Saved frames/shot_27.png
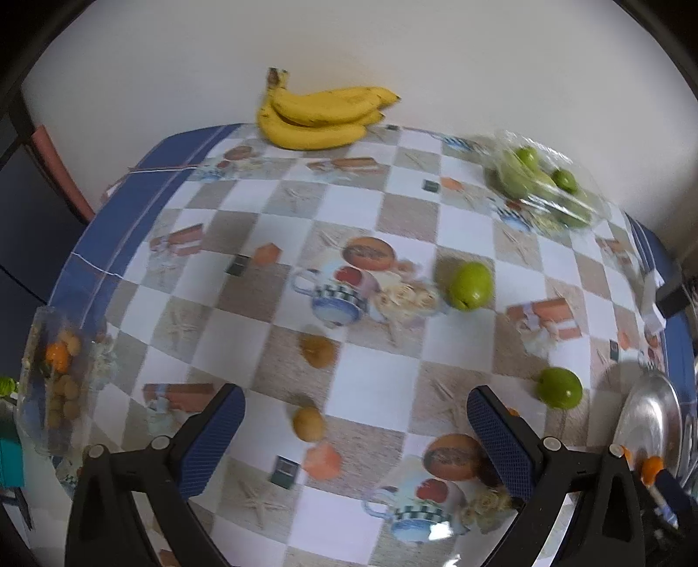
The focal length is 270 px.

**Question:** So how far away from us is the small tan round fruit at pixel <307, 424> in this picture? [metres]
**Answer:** 0.176m

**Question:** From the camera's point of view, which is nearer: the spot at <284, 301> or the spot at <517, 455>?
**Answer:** the spot at <517, 455>

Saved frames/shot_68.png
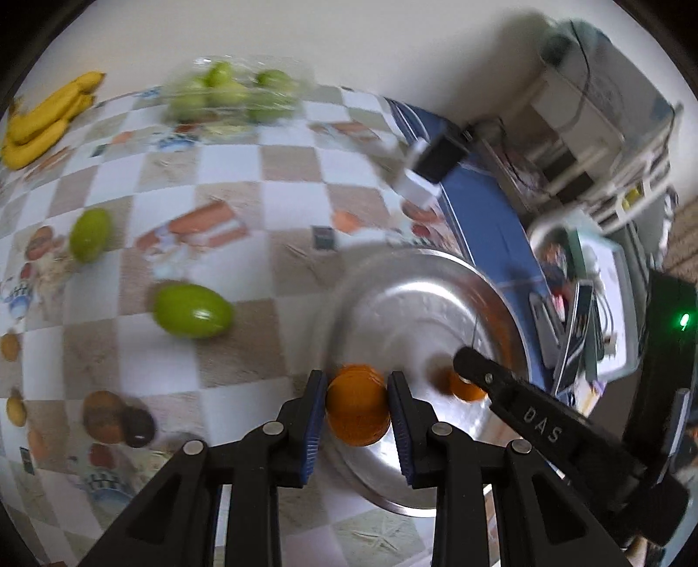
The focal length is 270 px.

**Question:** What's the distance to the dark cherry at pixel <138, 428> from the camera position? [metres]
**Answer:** 0.117m

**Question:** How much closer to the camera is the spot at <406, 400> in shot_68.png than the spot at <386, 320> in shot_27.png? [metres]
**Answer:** 0.133m

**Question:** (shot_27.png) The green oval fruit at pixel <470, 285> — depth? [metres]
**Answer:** 0.208m

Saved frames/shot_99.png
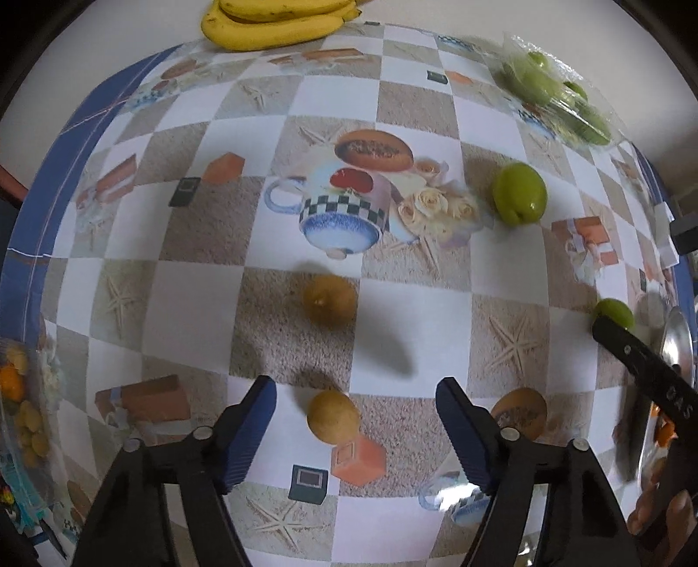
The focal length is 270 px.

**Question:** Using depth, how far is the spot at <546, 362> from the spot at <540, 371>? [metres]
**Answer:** 0.008m

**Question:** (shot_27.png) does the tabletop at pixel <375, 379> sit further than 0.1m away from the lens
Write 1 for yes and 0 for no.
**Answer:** 1

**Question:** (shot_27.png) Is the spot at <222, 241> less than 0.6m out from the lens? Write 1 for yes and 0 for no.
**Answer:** 1

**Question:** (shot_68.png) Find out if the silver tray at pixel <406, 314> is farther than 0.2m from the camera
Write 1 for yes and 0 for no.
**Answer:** 1

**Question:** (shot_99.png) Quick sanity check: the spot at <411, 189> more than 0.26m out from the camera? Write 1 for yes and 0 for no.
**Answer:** 0

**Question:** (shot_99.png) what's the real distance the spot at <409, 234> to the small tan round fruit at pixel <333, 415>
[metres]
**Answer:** 0.107m

